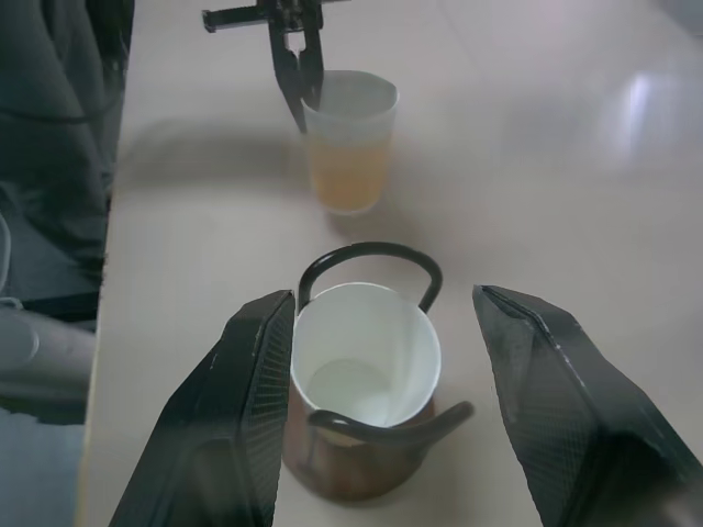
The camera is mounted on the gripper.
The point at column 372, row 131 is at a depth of 0.303 m.
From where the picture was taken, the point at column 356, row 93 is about 0.323 m away.
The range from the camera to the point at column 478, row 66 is 0.529 m.
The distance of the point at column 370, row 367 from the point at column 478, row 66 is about 0.421 m.
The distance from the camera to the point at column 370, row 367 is 0.285 m.
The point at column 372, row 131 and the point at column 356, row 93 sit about 0.041 m from each other.
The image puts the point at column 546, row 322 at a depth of 0.074 m.
